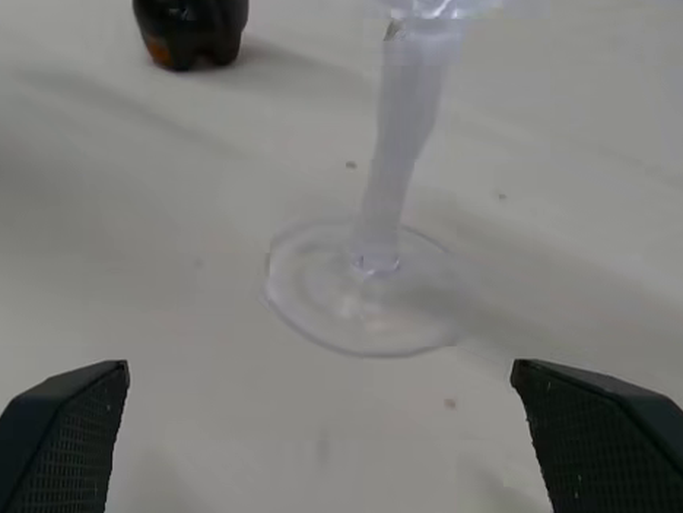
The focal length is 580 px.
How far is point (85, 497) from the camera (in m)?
0.08
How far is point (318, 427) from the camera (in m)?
0.15
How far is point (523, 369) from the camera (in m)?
0.10
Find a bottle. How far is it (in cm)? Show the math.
Pixel: (190, 15)
Edge pixels: (137, 21), (245, 21)
Size in the image = 245 − 137 = 108 px
Real size ≈ 5.6 cm
Depth = focal length × real size / size in the image = 580 × 5.6 / 108 = 30.1 cm
